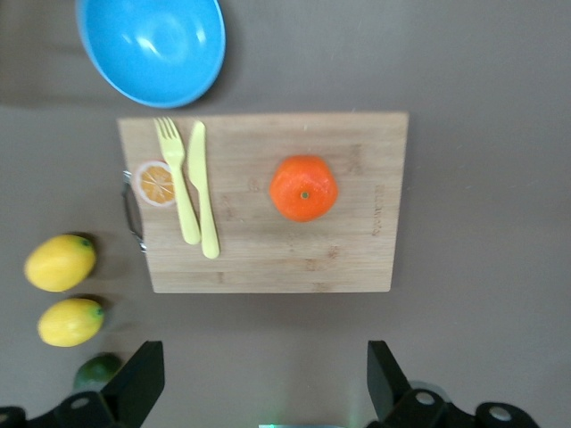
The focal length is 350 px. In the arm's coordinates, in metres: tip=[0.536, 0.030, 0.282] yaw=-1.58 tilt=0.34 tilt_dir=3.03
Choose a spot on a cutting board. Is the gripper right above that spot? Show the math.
Cutting board: pixel (342, 251)
Spot straight below the gripper: (284, 191)
Gap right in the image ≈ 0.070 m
Gap up in the image ≈ -0.104 m
Image right, in the arm's axes = (cos(yaw), sin(yaw)) = (cos(-1.58), sin(-1.58)) = (-0.009, -1.000)
Image up, in the arm's axes = (-sin(yaw), cos(yaw)) = (1.000, -0.009)
Move = gap right × image right + gap up × image up = 0.070 × (-0.009, -1.000) + (-0.104) × (1.000, -0.009) = (-0.105, -0.069) m
Target = tip + move = (0.536, 0.030) + (-0.105, -0.069) = (0.431, -0.039) m
Length of the move = √((-0.105)² + (-0.069)²) = 0.126 m
Lined up (within 0.02 m)? 0.126 ≥ 0.02, so no
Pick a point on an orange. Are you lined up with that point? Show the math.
Orange: pixel (304, 191)
Spot straight below the gripper: (284, 191)
Gap right in the image ≈ 0.021 m
Gap up in the image ≈ 0.001 m
Image right, in the arm's axes = (cos(yaw), sin(yaw)) = (cos(-1.58), sin(-1.58)) = (-0.009, -1.000)
Image up, in the arm's axes = (-sin(yaw), cos(yaw)) = (1.000, -0.009)
Move = gap right × image right + gap up × image up = 0.021 × (-0.009, -1.000) + 0.001 × (1.000, -0.009) = (0.001, -0.021) m
Target = tip + move = (0.536, 0.030) + (0.001, -0.021) = (0.537, 0.009) m
Length of the move = √(0.001² + (-0.021)²) = 0.021 m
Lined up (within 0.02 m)? 0.021 ≥ 0.02, so no
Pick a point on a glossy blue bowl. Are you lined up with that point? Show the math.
Glossy blue bowl: pixel (157, 49)
Spot straight below the gripper: (284, 191)
Gap right in the image ≈ -0.133 m
Gap up in the image ≈ 0.141 m
Image right, in the arm's axes = (cos(yaw), sin(yaw)) = (cos(-1.58), sin(-1.58)) = (-0.009, -1.000)
Image up, in the arm's axes = (-sin(yaw), cos(yaw)) = (1.000, -0.009)
Move = gap right × image right + gap up × image up = -0.133 × (-0.009, -1.000) + 0.141 × (1.000, -0.009) = (0.142, 0.132) m
Target = tip + move = (0.536, 0.030) + (0.142, 0.132) = (0.678, 0.162) m
Length of the move = √(0.142² + 0.132²) = 0.194 m
Lined up (within 0.02 m)? 0.194 ≥ 0.02, so no
